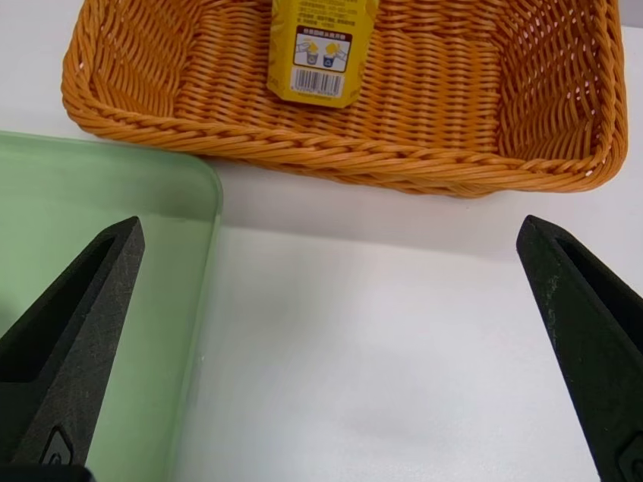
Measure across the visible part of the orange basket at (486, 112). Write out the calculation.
Actual size ~ 29.5 cm
Edge pixels: (62, 87), (624, 87)
Apparent size = 624 - 62 = 562 px
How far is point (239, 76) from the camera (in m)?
0.35
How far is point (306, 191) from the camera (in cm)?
33.7
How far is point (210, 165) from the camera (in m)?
0.34
